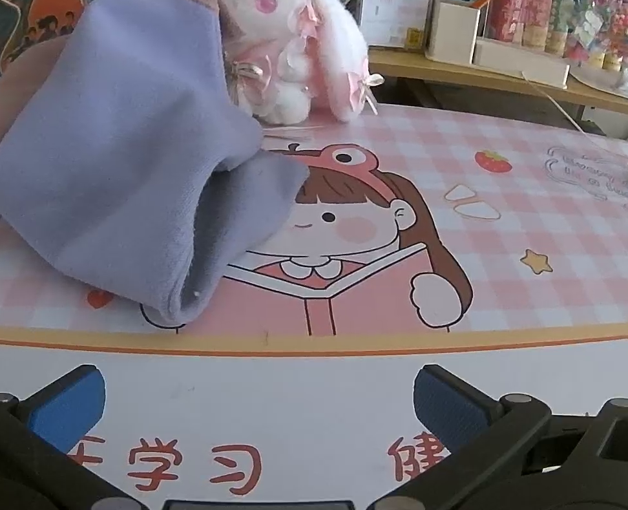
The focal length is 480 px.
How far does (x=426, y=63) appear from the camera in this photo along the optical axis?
511 mm

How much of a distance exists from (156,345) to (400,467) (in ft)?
0.461

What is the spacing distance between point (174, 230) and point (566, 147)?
443 mm

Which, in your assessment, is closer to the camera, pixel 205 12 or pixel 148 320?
pixel 148 320

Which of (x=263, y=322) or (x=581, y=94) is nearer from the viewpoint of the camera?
(x=263, y=322)

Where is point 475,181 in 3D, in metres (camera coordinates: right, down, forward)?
(0.141, -0.063, 0.400)

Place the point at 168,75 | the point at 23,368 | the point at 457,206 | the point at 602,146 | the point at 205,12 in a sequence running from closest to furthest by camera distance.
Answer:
1. the point at 23,368
2. the point at 168,75
3. the point at 205,12
4. the point at 457,206
5. the point at 602,146

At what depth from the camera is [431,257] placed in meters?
0.319

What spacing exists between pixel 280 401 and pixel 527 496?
18.2 cm

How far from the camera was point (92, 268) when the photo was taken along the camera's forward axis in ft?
0.806

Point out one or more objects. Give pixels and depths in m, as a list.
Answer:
- garment (137,173): 0.258 m
- desk mat (564,289): 0.306 m
- plush rabbit (293,37): 0.390 m

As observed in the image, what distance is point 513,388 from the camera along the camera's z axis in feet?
0.797

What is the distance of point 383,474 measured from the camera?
204mm

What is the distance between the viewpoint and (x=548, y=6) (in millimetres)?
489

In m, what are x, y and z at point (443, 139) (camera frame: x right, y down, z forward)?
(0.128, -0.112, 0.452)

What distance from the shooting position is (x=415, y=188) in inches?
14.96

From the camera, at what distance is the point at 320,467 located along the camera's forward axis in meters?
0.204

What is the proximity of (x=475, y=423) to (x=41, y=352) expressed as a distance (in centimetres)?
22.9
